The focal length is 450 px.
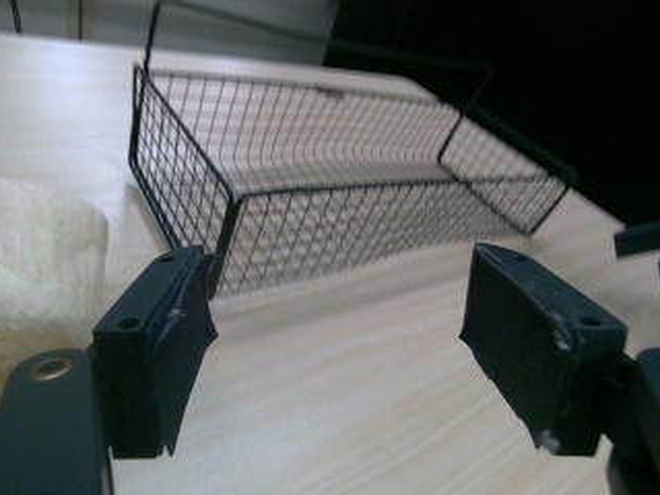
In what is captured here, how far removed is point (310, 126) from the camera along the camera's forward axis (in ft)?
1.608

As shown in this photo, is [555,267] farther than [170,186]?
Yes

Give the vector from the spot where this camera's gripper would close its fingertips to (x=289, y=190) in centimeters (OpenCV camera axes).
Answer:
(-2.1, -3.5, 10.6)

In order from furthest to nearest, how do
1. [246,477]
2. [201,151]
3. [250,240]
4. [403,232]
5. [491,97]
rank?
[491,97] → [403,232] → [250,240] → [201,151] → [246,477]

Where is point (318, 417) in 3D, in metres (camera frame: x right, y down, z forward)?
(-0.006, 0.087, 0.228)

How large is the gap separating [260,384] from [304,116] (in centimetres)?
35.0

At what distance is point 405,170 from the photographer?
0.494 meters

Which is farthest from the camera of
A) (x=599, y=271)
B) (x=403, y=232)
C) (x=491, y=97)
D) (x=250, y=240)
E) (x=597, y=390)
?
(x=491, y=97)

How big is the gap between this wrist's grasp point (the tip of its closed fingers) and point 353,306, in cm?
19.0

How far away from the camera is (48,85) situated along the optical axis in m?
0.371

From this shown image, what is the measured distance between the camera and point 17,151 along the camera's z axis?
0.967 feet

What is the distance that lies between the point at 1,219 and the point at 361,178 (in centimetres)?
32.4

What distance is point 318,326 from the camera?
0.901 feet

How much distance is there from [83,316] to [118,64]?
14.66 inches

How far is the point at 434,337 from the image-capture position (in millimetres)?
307

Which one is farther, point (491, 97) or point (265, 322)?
point (491, 97)

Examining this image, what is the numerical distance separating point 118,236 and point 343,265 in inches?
6.11

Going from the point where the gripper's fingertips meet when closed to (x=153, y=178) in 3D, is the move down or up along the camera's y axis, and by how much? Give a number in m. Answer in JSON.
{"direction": "up", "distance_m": 0.059}

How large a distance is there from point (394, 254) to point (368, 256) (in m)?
0.027

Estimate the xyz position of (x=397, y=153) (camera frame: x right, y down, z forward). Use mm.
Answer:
(76, -107, 520)

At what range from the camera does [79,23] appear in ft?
4.017

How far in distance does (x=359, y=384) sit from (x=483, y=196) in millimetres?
329

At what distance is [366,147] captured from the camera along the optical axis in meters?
0.503

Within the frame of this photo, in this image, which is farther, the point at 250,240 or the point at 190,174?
the point at 190,174

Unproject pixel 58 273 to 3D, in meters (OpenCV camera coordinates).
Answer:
(-0.106, 0.010, 0.167)

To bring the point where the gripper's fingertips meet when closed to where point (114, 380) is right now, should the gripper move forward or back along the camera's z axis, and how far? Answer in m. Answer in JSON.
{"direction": "back", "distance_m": 0.048}

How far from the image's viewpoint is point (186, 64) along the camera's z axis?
501 mm
